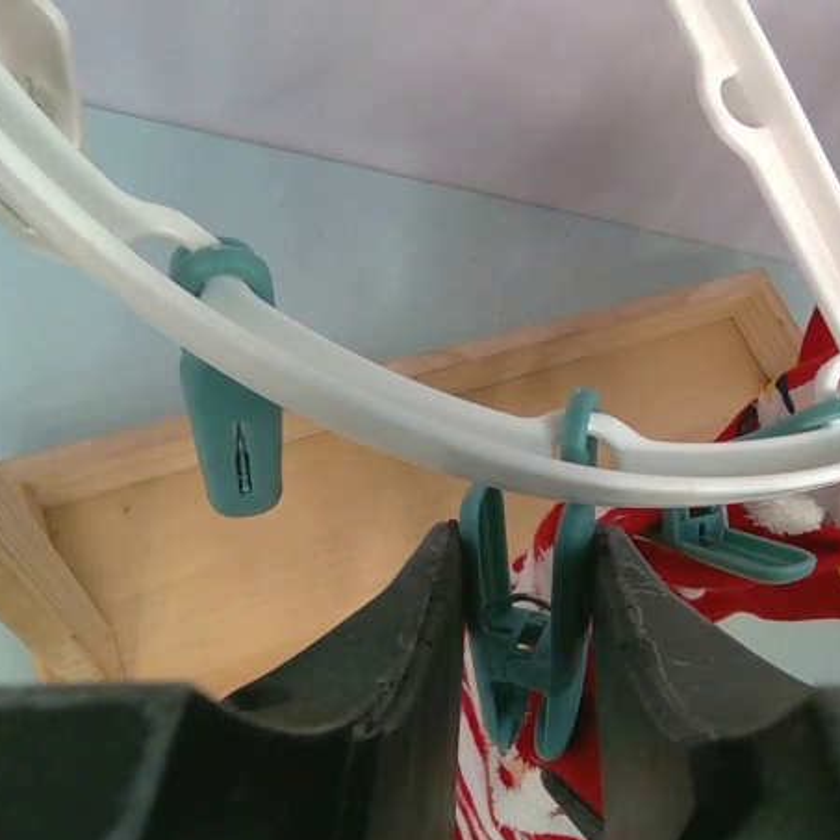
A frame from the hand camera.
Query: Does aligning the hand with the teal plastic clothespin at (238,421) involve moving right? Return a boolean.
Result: false
